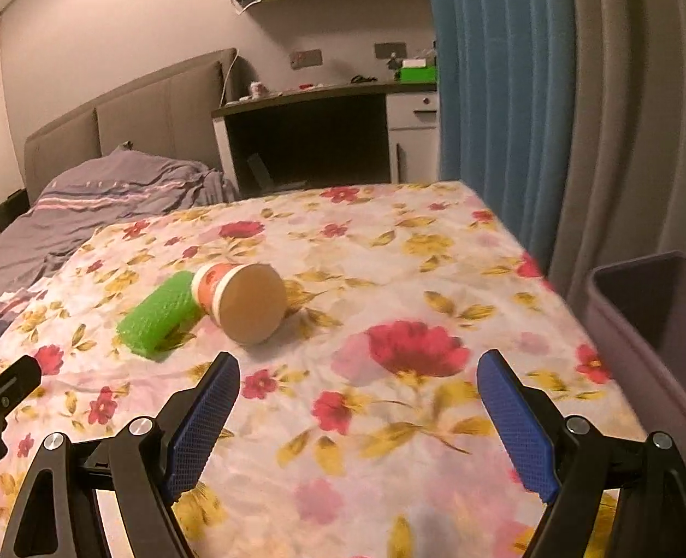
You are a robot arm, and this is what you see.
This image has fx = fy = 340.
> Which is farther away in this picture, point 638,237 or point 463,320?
Point 638,237
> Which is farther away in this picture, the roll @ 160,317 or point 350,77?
Point 350,77
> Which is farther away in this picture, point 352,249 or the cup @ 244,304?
Point 352,249
